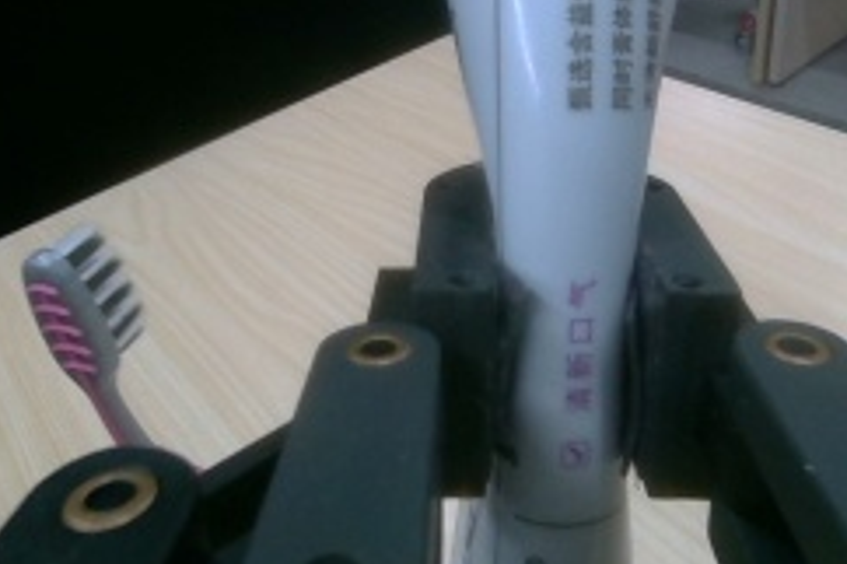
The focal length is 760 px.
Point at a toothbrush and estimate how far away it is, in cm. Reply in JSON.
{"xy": [78, 289], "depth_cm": 14.2}
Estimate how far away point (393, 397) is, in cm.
6.2
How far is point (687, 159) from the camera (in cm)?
47.2
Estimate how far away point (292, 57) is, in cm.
65.1
